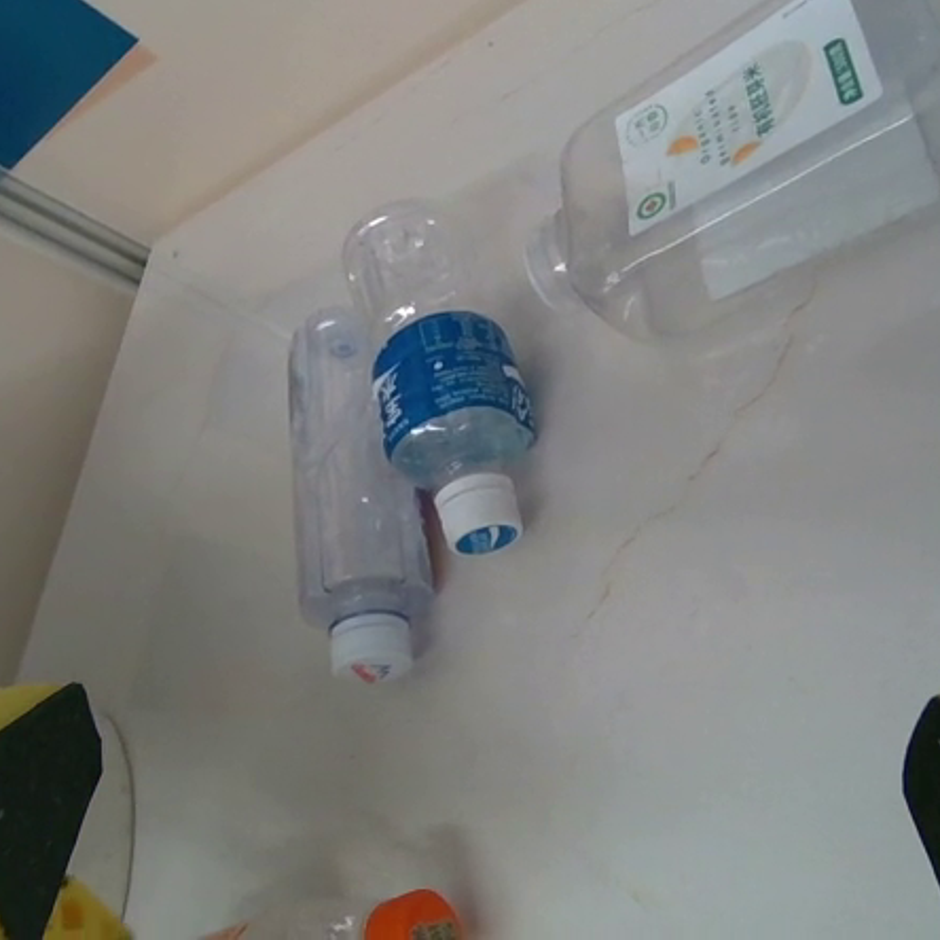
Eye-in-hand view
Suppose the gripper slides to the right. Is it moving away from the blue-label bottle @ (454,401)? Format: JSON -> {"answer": true}
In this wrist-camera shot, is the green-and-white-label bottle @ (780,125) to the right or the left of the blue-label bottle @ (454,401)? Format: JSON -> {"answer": "right"}
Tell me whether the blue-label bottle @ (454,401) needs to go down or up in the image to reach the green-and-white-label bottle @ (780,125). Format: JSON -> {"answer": "up"}
